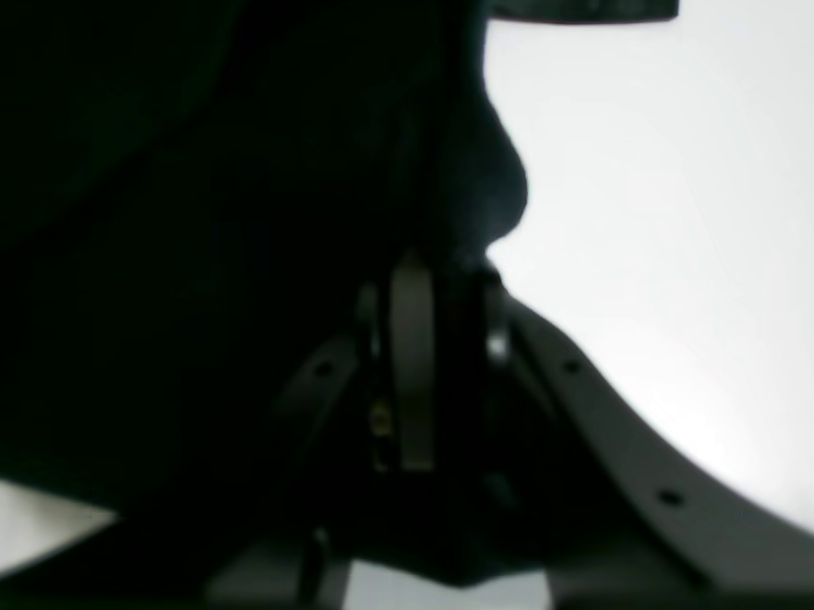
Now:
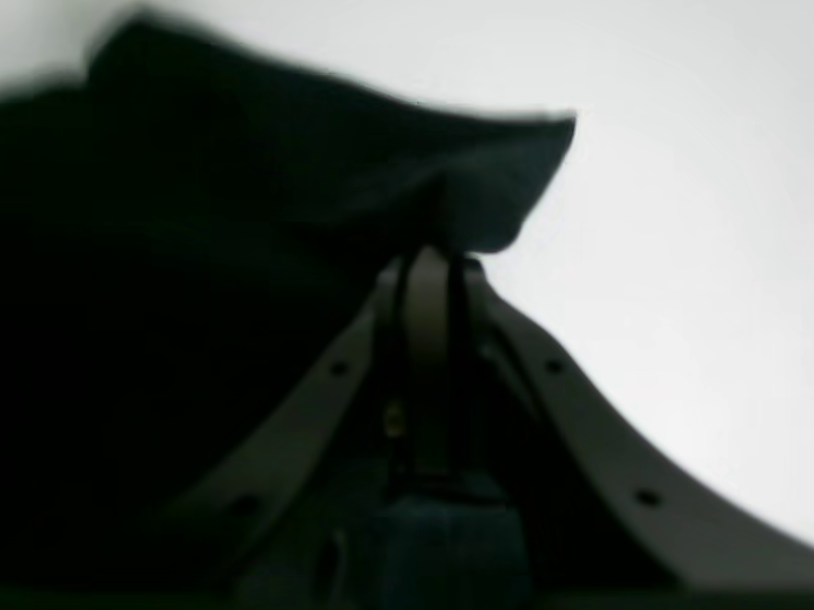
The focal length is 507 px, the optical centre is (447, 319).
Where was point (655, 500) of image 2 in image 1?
on the gripper
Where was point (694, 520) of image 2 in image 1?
on the gripper
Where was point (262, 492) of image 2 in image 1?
on the gripper
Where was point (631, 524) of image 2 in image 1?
on the gripper
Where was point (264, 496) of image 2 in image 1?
on the gripper
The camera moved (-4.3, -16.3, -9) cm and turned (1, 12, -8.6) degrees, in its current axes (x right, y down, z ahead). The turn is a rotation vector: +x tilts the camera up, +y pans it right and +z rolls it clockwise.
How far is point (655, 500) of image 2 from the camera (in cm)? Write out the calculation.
Same point in image 1: it moves with the camera, so can't triangulate
Estimated depth ~ 5.8 cm
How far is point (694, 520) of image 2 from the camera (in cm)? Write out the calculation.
Same point in image 1: it moves with the camera, so can't triangulate
Estimated depth ~ 5.4 cm
